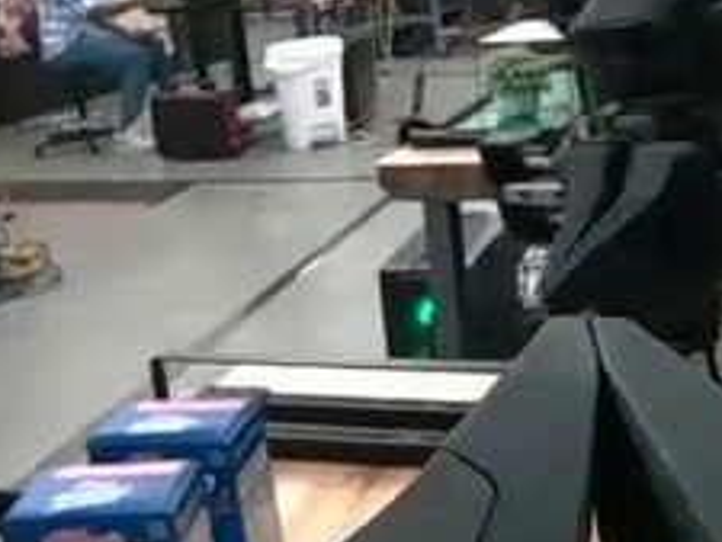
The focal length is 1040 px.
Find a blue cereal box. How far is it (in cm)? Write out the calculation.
Location: (107, 517)
Opposite edges: (4, 517), (206, 517)
Span in the image = 206 - 4 = 202 px
True span: about 8.1 cm
Distance = focal length * true span / span in the image = 1040 * 8.1 / 202 = 41.7 cm
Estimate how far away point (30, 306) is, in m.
3.651
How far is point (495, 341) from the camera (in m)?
2.099
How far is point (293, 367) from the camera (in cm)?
93.9
